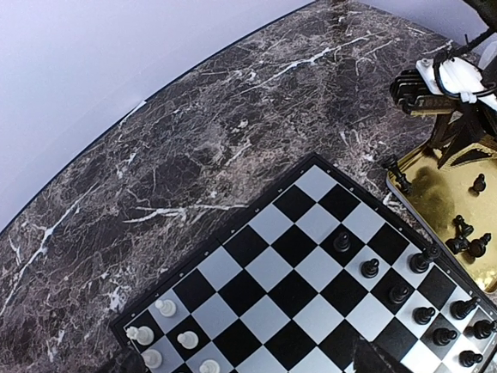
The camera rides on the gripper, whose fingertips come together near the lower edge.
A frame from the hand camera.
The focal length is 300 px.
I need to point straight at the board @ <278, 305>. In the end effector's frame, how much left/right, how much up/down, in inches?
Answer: 1.1 in right, 3.5 in down
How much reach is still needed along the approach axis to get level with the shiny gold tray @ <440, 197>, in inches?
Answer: 7.6 in
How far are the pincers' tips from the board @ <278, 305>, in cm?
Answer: 15.5 cm
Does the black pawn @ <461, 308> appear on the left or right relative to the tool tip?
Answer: right
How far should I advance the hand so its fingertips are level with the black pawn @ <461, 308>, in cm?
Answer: 8.1 cm
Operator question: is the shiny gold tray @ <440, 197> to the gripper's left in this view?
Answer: no
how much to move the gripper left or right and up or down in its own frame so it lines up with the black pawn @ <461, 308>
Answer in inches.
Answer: 7.2 in right, 2.8 in down
